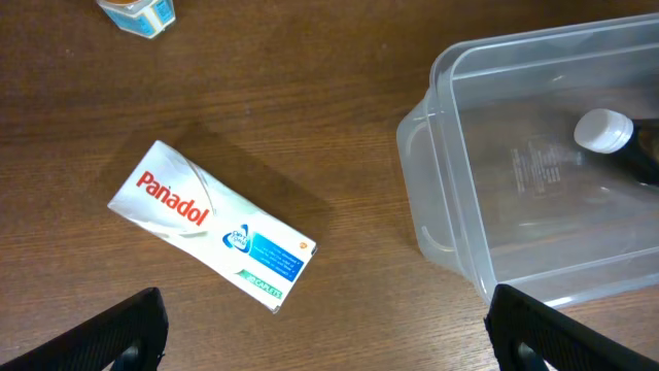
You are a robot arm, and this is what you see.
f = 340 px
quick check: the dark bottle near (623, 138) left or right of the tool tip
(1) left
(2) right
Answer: 2
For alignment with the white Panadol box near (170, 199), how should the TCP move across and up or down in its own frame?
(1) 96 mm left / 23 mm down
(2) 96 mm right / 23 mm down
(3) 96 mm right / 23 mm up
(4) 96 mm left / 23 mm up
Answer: 1
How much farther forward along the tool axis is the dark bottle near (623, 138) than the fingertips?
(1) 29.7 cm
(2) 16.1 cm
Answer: 2
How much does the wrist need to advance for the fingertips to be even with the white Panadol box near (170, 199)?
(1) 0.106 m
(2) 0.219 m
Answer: 1
